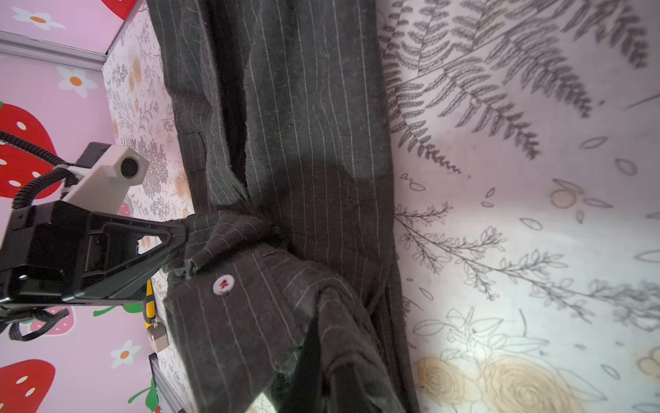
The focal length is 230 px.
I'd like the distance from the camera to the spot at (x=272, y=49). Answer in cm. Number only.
14.2
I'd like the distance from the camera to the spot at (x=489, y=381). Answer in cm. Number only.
12.3
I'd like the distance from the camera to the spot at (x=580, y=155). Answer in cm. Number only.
9.1
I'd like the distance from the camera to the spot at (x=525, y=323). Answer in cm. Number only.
11.0
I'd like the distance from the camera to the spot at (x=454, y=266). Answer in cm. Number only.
12.5
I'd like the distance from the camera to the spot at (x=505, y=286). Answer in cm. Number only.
11.2
